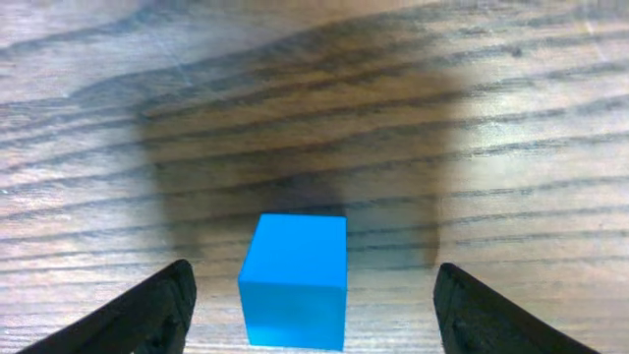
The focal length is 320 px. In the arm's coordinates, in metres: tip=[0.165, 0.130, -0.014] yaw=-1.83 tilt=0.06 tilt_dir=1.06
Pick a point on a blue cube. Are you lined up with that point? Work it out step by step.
Blue cube: at (296, 280)
Where the gripper would land: (313, 279)
Gap right in the image: about -0.003 m
Gap up in the image: about 0.018 m
Image right, in the arm's axes = (cos(yaw), sin(yaw)) = (cos(-1.83), sin(-1.83)) = (-0.256, -0.967)
Image up, in the arm's axes = (-sin(yaw), cos(yaw)) = (0.967, -0.256)
Move = gap right * image right + gap up * image up = -0.003 * (-0.256, -0.967) + 0.018 * (0.967, -0.256) = (0.018, -0.002) m
New position = tip + move = (0.165, 0.130) + (0.018, -0.002) = (0.183, 0.128) m
Distance to move = sqrt(0.018^2 + (-0.002)^2) = 0.018 m
Lined up (within 0.02 m)? 0.018 < 0.02, so yes
